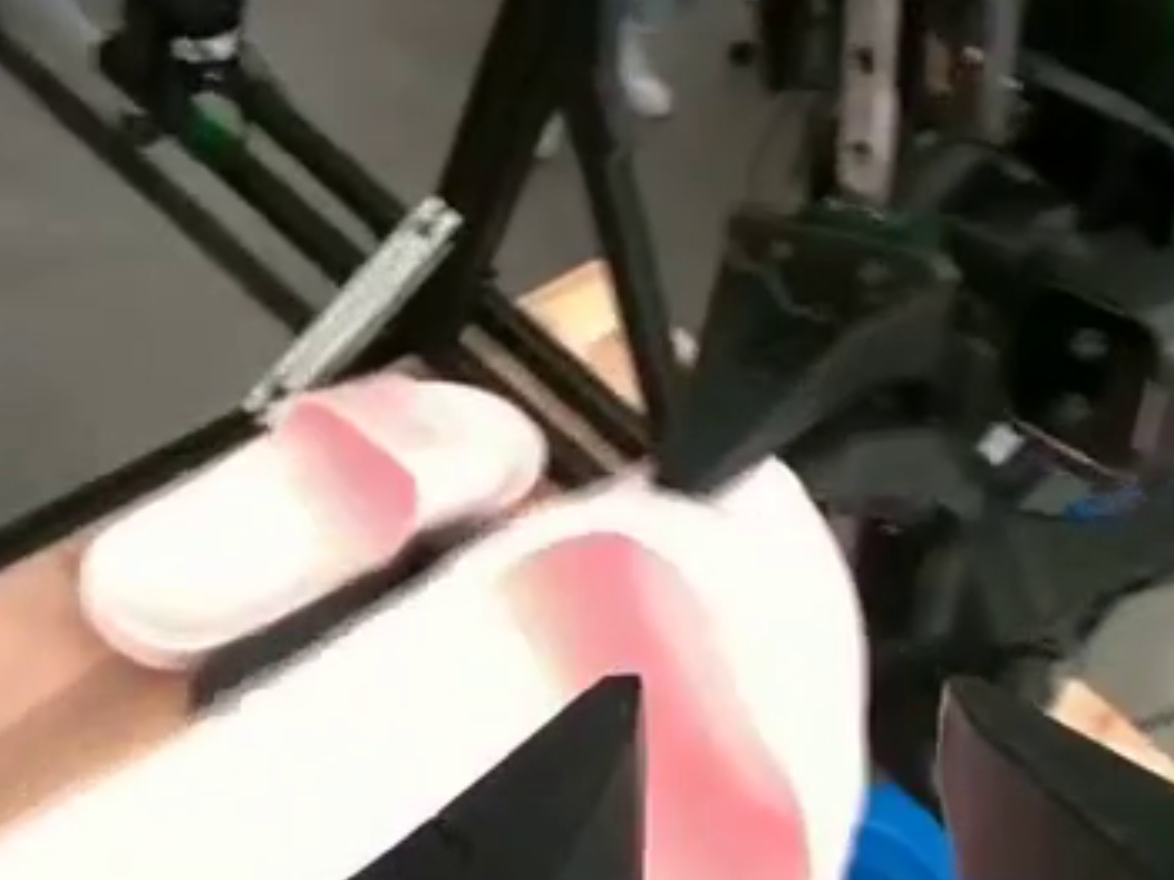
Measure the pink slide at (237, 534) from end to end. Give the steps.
Actual size ~ 23.6 cm
Edges: (84, 608), (506, 405)
Size in pixels = sqrt((506 - 84)**2 + (608 - 405)**2) = 468 px
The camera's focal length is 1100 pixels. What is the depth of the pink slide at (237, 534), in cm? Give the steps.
Depth = focal length * actual size / size in pixels = 1100 * 23.6 / 468 = 55.5 cm
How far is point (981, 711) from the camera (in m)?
0.098
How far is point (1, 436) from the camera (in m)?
1.428
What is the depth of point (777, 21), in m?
0.227
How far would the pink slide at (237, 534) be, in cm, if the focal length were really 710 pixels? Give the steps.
Depth = focal length * actual size / size in pixels = 710 * 23.6 / 468 = 35.8 cm
